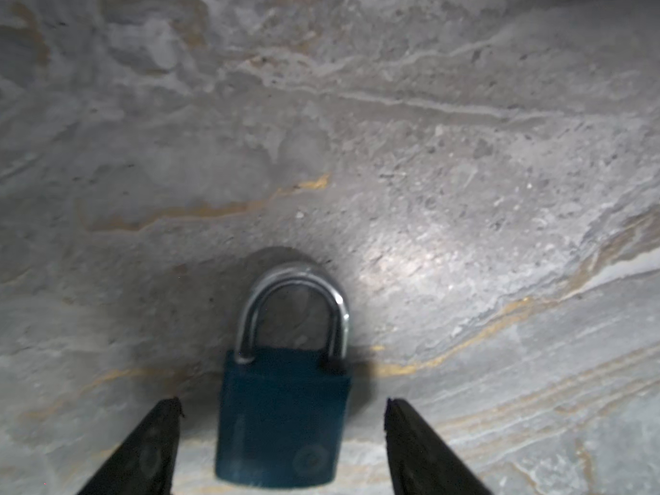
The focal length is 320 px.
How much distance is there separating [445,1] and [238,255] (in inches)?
3.28

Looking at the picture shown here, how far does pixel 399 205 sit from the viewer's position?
0.097 meters

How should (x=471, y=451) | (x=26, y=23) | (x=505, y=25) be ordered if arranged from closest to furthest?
(x=26, y=23), (x=505, y=25), (x=471, y=451)

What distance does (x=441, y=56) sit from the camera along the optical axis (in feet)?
0.295

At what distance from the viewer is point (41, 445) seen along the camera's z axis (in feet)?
0.299

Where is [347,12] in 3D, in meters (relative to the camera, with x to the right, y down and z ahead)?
(0.004, -0.056, 0.082)

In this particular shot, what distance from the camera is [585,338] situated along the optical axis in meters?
0.122

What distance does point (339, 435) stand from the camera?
0.097 metres

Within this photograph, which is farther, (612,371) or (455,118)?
(612,371)

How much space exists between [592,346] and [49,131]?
0.176 metres

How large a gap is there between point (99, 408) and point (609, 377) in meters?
0.170

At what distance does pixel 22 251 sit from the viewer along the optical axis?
7.8 cm

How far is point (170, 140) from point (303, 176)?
3.6 centimetres

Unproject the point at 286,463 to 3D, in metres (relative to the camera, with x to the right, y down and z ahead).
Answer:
(-0.013, 0.058, 0.093)

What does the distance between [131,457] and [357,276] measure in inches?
2.86

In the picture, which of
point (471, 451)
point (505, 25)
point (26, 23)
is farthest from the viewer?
point (471, 451)

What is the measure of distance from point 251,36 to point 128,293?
2.90 inches

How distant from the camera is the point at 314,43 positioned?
0.270 feet

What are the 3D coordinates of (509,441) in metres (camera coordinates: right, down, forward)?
(0.062, 0.064, 0.126)

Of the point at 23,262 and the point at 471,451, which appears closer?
the point at 23,262

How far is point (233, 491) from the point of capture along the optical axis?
0.109 metres

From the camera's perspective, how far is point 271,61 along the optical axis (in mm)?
81
